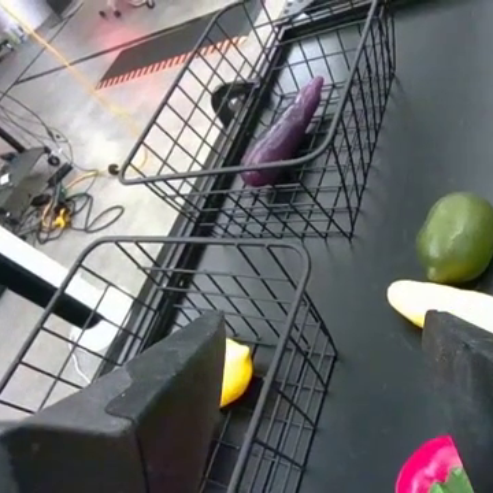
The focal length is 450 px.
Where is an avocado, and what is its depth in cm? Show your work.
Position in the image: (456, 240)
Edge pixels: (453, 284), (461, 192)
Size in the image = sqrt((461 - 453)**2 + (284 - 192)**2) = 92 px
True size ~ 6.8 cm
Depth = focal length * true size / size in the image = 450 * 6.8 / 92 = 33.3 cm
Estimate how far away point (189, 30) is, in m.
3.448
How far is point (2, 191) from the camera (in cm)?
295.1
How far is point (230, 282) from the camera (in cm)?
44.8
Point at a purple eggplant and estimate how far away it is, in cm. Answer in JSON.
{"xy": [277, 144], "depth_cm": 48.1}
